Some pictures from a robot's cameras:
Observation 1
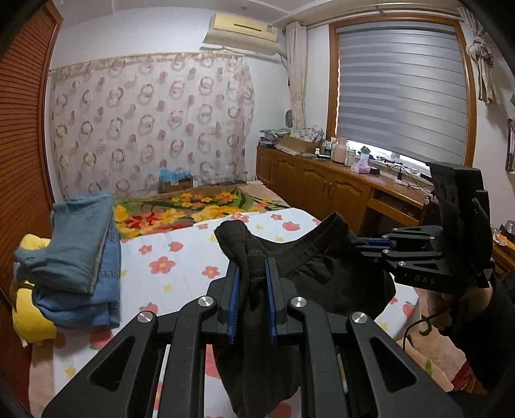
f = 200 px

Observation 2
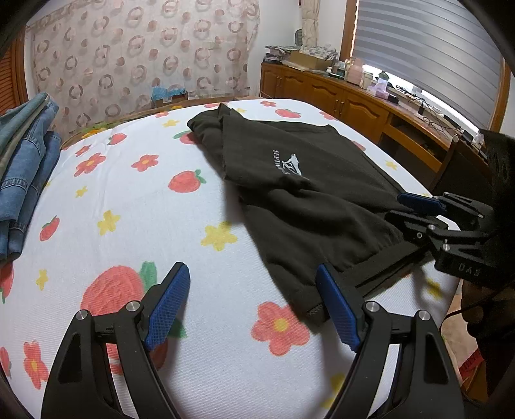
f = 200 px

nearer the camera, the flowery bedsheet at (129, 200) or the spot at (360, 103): flowery bedsheet at (129, 200)
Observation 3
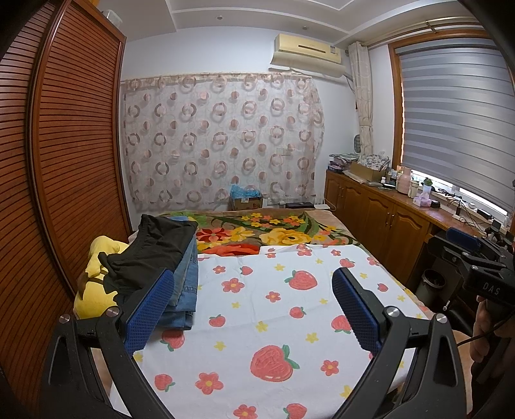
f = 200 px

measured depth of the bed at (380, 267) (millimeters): 479
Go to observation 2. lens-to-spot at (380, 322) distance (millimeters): 58
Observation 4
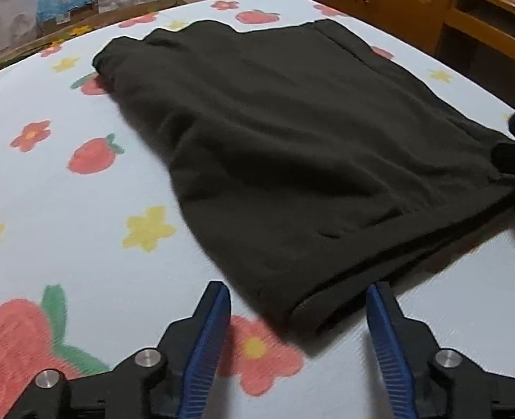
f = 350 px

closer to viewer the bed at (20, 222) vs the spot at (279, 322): spot at (279, 322)
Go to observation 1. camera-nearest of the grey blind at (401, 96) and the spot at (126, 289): spot at (126, 289)
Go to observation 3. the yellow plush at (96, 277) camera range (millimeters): 456
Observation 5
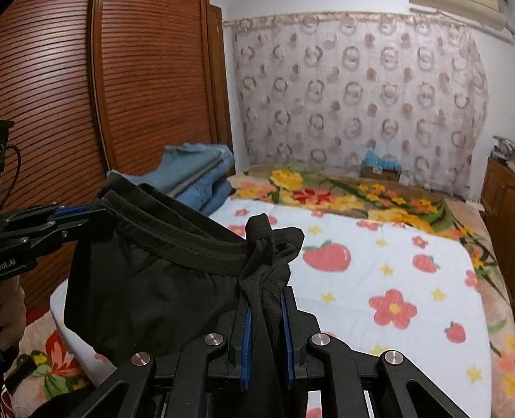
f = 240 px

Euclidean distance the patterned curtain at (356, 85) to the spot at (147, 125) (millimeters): 1522
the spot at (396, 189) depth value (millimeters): 1254
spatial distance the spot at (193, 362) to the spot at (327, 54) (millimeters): 2071
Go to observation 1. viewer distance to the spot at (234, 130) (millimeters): 1978
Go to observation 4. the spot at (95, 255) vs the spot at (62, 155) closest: spot at (95, 255)
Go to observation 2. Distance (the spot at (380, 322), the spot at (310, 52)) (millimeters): 1991
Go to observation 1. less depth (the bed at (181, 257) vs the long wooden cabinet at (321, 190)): bed
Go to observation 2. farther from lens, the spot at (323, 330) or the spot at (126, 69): spot at (126, 69)
